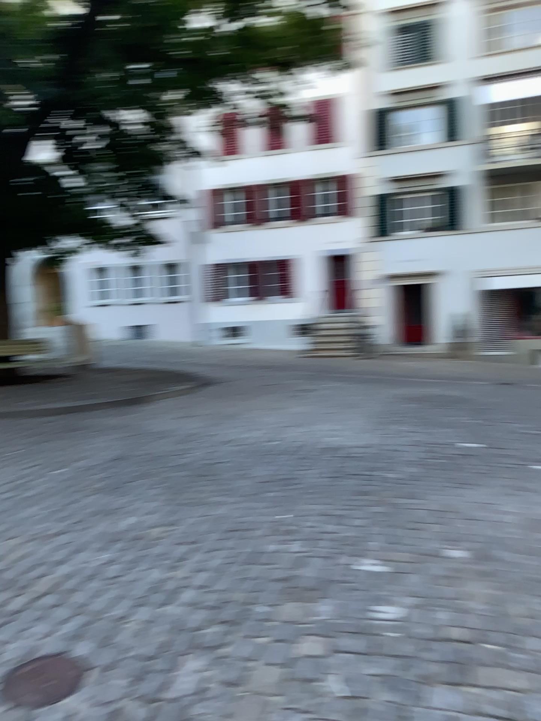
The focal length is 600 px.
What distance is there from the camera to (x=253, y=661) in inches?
87.9

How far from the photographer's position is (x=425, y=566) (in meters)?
3.02

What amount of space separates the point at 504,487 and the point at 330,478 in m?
1.27

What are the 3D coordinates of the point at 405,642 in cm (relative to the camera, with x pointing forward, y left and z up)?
(233, -53, -113)

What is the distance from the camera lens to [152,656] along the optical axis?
7.45 feet

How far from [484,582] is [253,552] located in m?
1.17

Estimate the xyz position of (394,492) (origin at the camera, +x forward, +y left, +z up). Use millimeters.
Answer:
(4215, -884, -991)

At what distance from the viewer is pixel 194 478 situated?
466 cm

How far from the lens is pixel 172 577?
115 inches

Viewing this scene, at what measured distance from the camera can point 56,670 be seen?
2197 mm

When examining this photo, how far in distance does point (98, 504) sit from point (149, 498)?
343mm

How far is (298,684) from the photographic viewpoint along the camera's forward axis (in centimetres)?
210

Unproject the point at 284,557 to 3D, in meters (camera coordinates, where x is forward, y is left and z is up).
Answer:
(3.14, -0.08, -1.08)

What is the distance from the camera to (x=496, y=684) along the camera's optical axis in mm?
2080

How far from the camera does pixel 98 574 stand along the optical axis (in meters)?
2.98
